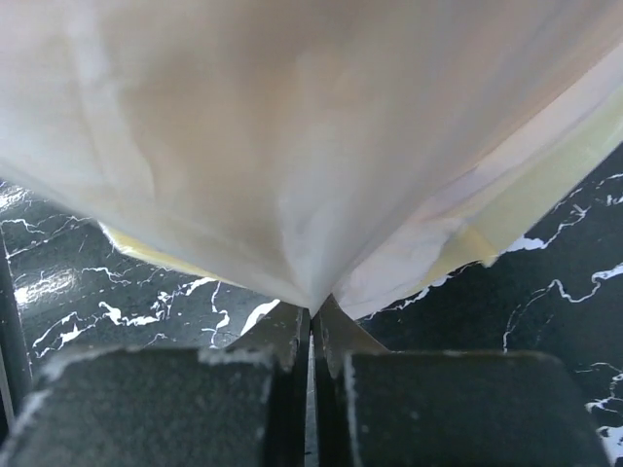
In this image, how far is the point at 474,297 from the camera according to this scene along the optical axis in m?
0.238

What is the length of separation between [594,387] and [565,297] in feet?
0.176

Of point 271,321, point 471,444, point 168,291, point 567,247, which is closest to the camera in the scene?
point 471,444

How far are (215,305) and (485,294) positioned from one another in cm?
17.9

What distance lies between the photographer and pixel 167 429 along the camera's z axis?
0.099 feet

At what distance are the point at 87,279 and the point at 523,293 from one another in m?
0.306

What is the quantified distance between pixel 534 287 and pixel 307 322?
19.2 cm

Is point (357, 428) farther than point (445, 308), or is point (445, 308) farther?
point (445, 308)

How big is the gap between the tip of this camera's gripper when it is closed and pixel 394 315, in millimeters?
114

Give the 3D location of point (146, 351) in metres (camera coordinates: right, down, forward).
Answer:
(-0.015, 0.010, 0.034)

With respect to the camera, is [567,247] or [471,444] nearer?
[471,444]

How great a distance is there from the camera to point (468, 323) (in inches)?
9.32

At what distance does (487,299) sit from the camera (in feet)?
0.777

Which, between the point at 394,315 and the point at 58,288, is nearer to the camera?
the point at 394,315

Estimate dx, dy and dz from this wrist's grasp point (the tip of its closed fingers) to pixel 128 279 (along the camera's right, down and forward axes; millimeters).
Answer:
(-136, 12, 131)

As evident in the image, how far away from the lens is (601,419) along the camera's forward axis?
0.714ft

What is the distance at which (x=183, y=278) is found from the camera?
27.3 cm

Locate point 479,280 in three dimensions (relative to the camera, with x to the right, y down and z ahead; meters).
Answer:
(0.103, 0.027, 0.239)

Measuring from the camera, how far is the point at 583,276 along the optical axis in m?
0.229

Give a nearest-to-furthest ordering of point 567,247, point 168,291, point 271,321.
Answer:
point 271,321 < point 567,247 < point 168,291

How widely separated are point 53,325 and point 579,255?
14.55 inches

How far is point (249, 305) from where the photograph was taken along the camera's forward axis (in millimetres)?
262

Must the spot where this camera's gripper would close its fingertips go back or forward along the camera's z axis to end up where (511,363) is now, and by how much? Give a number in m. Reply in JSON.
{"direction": "back", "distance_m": 0.116}

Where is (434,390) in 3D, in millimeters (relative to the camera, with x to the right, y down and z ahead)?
(10, 13, 32)

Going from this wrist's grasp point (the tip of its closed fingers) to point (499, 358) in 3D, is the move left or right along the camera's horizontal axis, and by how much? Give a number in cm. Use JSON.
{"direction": "right", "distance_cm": 1.8}

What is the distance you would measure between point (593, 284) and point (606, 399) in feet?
0.217

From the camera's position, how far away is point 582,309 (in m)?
0.227
